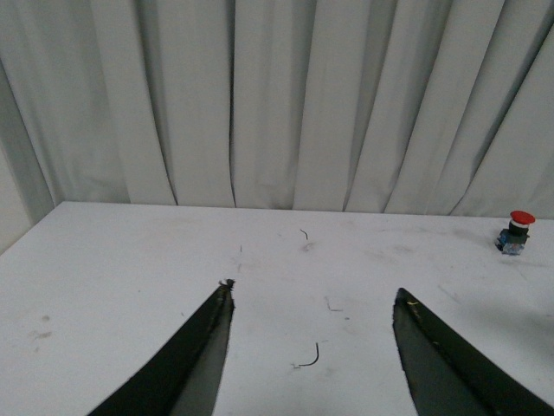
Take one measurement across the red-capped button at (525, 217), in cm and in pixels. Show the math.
Actual span ≈ 3.8 cm
Edges: (512, 217), (534, 217)
Apparent span = 534 − 512 = 22 px
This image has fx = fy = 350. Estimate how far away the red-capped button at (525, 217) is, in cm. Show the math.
Distance = focal length × actual span ÷ apparent span = 350 × 3.8 ÷ 22 = 60.5 cm
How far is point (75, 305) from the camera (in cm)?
48.5
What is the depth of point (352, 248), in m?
0.622
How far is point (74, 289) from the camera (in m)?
0.512
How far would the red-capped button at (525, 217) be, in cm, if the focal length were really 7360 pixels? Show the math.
Distance = focal length × actual span ÷ apparent span = 7360 × 3.8 ÷ 22 = 1271.3 cm
